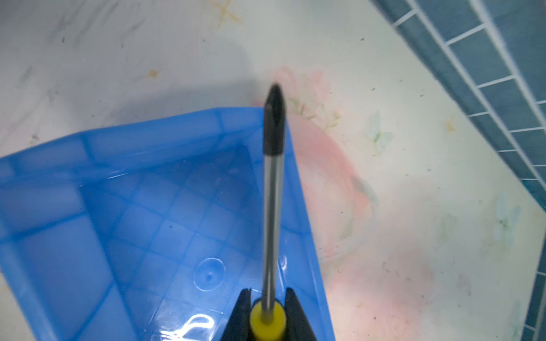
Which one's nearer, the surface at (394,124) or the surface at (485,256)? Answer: the surface at (394,124)
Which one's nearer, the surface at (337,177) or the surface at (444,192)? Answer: the surface at (337,177)
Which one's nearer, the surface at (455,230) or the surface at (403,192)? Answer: the surface at (403,192)
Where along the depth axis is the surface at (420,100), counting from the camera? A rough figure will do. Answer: roughly 27 cm
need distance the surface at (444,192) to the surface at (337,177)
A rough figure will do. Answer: roughly 21 cm
